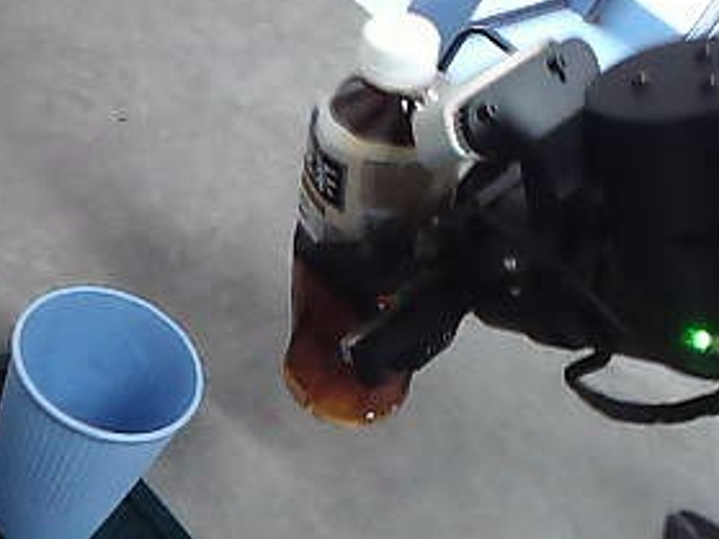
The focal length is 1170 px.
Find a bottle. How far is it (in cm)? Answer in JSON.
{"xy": [369, 194], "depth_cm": 50.5}
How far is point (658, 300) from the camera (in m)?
0.41
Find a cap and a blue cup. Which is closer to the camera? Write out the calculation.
Cap: pixel (398, 39), depth ~ 48.4 cm
Blue cup: pixel (104, 380), depth ~ 55.2 cm
Depths: 48.4 < 55.2
Closer to the camera: cap
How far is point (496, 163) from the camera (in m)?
0.45
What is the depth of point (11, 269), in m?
0.69
